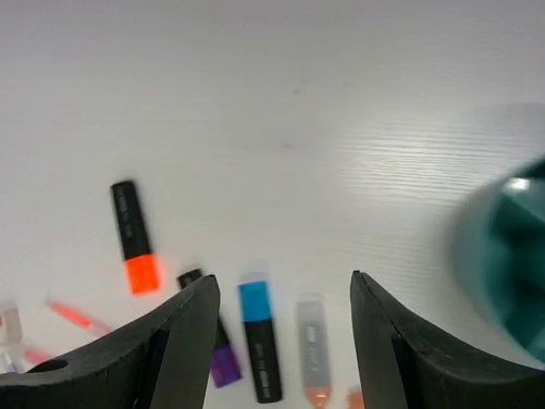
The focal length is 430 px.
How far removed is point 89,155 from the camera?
0.418 metres

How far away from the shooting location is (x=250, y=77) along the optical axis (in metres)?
0.397

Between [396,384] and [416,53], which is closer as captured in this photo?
[396,384]

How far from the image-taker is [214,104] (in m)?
0.400

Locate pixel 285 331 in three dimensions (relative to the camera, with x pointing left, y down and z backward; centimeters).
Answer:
(-1.1, 11.1, -37.0)

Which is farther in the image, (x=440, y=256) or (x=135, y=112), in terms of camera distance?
(x=135, y=112)

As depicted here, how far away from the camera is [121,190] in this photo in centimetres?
39.7

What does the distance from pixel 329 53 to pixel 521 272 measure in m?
0.247

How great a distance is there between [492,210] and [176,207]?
0.267 meters

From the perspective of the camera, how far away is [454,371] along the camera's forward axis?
0.063 meters

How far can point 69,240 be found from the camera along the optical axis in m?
0.415

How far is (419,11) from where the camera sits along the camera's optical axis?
0.374 metres

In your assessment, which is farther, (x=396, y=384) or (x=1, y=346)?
(x=1, y=346)

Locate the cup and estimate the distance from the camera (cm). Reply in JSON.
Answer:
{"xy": [482, 257], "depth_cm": 32.8}

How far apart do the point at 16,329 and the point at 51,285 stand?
0.173ft

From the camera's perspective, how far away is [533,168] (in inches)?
13.13

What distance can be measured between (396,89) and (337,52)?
0.062 m

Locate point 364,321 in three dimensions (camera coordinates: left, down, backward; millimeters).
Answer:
(-25, 32, -115)
